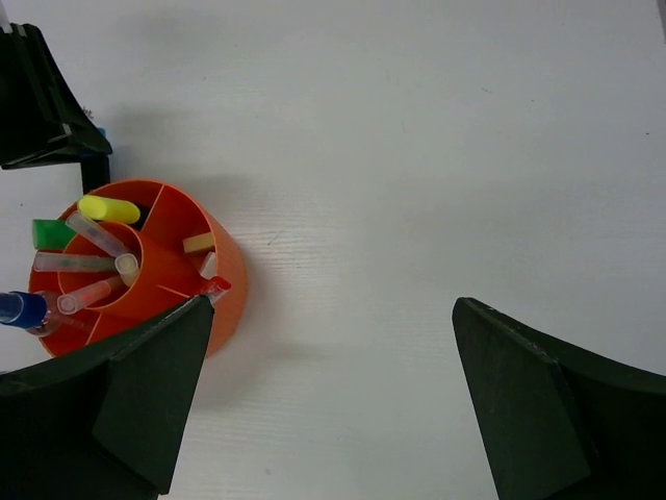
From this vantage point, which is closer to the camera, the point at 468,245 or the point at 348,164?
the point at 468,245

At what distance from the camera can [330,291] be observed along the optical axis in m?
0.369

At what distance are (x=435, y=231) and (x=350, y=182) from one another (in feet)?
0.306

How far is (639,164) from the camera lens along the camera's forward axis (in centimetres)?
36.9

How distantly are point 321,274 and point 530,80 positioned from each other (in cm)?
28.4

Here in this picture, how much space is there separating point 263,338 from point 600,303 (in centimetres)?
28.8

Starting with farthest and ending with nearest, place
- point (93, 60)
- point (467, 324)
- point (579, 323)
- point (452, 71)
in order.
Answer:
point (93, 60), point (452, 71), point (579, 323), point (467, 324)

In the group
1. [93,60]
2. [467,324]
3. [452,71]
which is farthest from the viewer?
[93,60]

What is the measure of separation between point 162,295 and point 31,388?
24.2 cm

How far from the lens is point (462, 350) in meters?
0.139

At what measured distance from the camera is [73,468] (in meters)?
0.073

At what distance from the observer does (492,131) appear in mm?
395

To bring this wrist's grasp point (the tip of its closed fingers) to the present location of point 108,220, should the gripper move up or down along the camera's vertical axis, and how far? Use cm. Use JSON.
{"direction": "up", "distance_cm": 4.0}

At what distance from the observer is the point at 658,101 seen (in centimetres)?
38.3

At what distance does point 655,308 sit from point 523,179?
150 millimetres

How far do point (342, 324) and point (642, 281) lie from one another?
0.255 metres

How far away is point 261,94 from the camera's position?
43.7 cm

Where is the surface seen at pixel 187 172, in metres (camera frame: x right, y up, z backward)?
(-0.146, 0.078, -0.421)

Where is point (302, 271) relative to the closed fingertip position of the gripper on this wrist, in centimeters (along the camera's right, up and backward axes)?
(-2.5, 0.0, -22.8)

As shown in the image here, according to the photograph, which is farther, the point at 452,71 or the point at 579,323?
the point at 452,71

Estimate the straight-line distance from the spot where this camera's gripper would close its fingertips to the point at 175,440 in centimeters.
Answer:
6.5

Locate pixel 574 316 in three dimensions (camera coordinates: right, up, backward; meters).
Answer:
(0.205, -0.056, -0.338)

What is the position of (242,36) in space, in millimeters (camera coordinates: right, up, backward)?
(-98, 240, -462)

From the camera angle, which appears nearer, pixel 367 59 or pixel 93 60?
pixel 367 59

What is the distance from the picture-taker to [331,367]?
0.350 meters

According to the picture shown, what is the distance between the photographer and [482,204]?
14.76 inches

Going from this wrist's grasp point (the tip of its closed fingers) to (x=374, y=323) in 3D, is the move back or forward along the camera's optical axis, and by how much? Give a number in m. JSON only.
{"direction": "forward", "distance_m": 0.207}
